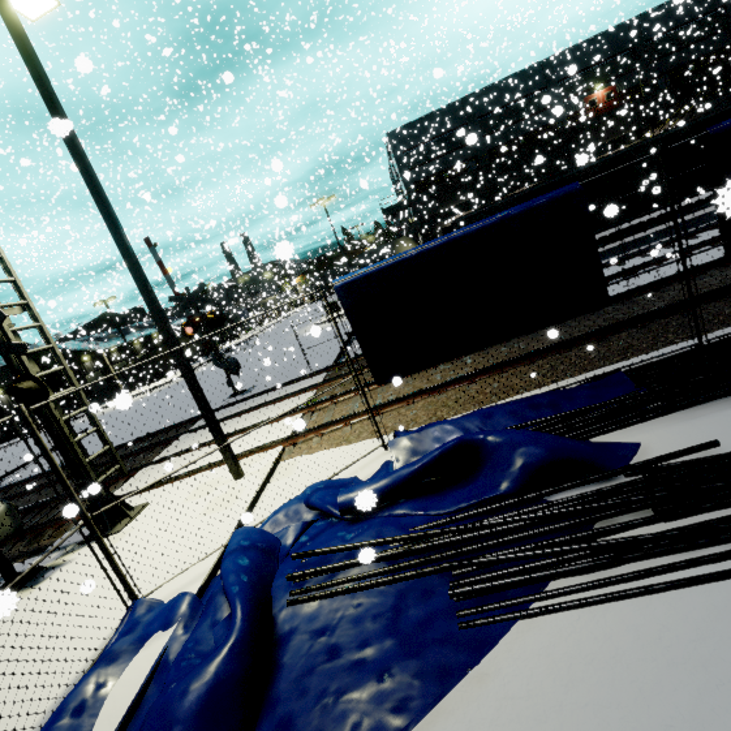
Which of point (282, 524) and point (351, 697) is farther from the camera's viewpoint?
point (282, 524)

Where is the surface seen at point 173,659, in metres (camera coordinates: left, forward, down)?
(2.12, 4.47, 3.24)

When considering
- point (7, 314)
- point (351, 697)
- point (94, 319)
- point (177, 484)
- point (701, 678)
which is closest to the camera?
point (701, 678)

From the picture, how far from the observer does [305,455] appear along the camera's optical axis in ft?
29.3

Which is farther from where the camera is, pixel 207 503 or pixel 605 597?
pixel 207 503

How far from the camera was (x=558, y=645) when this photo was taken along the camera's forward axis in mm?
3232

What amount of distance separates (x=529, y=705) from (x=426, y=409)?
5.87 metres

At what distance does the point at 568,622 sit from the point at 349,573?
2.24 meters

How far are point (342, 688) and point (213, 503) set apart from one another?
522cm

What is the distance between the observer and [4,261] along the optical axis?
25.8 feet

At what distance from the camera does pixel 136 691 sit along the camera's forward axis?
4.10 m

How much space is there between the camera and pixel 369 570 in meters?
4.62

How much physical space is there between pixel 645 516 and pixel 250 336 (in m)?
62.5

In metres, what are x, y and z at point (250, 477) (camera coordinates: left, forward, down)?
(2.37, 8.45, 2.31)

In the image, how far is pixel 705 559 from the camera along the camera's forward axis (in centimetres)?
345

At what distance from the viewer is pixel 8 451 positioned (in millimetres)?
38030

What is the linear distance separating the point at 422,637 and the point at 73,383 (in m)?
8.40

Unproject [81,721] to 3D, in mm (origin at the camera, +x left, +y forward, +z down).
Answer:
(2768, 3902, 3460)

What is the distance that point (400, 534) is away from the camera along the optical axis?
16.2 feet

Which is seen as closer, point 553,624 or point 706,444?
point 553,624

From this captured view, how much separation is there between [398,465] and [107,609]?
467 cm

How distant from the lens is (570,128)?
4018cm

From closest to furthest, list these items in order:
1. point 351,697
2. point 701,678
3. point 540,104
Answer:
point 701,678 → point 351,697 → point 540,104
